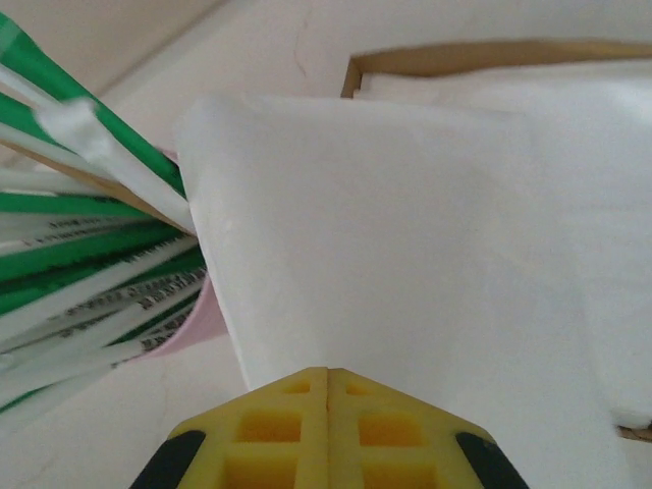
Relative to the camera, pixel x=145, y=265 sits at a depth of 0.20 metres.
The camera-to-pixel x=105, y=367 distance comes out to 0.17 metres.
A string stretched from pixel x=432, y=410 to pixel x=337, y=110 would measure 0.16 metres.
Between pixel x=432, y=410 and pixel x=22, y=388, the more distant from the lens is pixel x=22, y=388.
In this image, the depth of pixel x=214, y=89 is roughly 0.36 metres.
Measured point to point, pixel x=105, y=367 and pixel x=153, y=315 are 0.03 metres apart.
